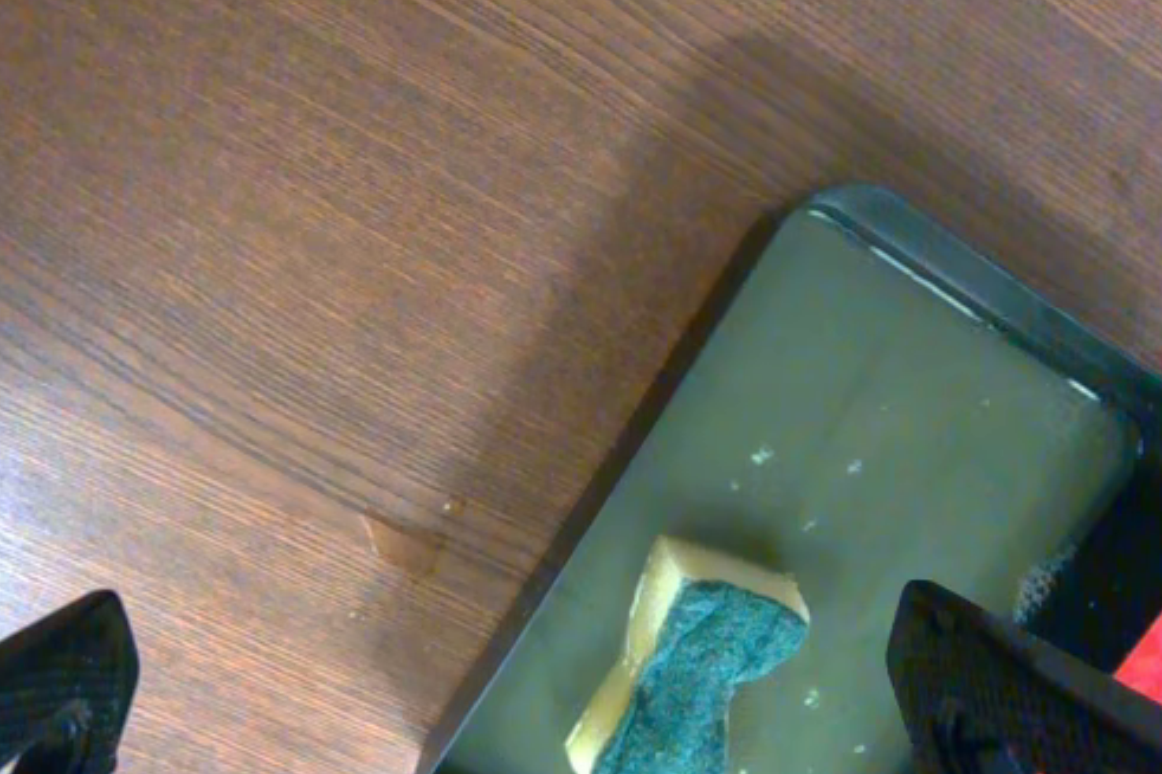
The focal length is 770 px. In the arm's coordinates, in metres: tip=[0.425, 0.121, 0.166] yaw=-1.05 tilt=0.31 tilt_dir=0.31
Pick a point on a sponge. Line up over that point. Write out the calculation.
Sponge: at (706, 663)
Where the gripper would land: (482, 376)
Offset right in the image ≈ 0.076 m
Offset up in the image ≈ -0.093 m
Image right, in the arm's axes = (cos(yaw), sin(yaw)) = (cos(-1.05), sin(-1.05)) = (0.498, -0.867)
Image up, in the arm's axes = (-sin(yaw), cos(yaw)) = (0.867, 0.498)
Move = offset right × image right + offset up × image up = 0.076 × (0.498, -0.867) + (-0.093) × (0.867, 0.498) = (-0.043, -0.112) m
Goal = tip + move = (0.425, 0.121) + (-0.043, -0.112) = (0.382, 0.009) m
Distance to move = √((-0.043)² + (-0.112)²) = 0.120 m
Lined up before moving (within 0.02 m)? 0.120 ≥ 0.02, so no
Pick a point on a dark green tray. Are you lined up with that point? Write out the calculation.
Dark green tray: at (895, 474)
Where the gripper would land: (482, 376)
Offset right in the image ≈ 0.152 m
Offset up in the image ≈ -0.036 m
Image right, in the arm's axes = (cos(yaw), sin(yaw)) = (cos(-1.05), sin(-1.05)) = (0.498, -0.867)
Image up, in the arm's axes = (-sin(yaw), cos(yaw)) = (0.867, 0.498)
Move = offset right × image right + offset up × image up = 0.152 × (0.498, -0.867) + (-0.036) × (0.867, 0.498) = (0.044, -0.150) m
Goal = tip + move = (0.425, 0.121) + (0.044, -0.150) = (0.469, -0.029) m
Distance to move = √(0.044² + (-0.150)²) = 0.156 m
Lined up (within 0.02 m)? 0.156 ≥ 0.02, so no
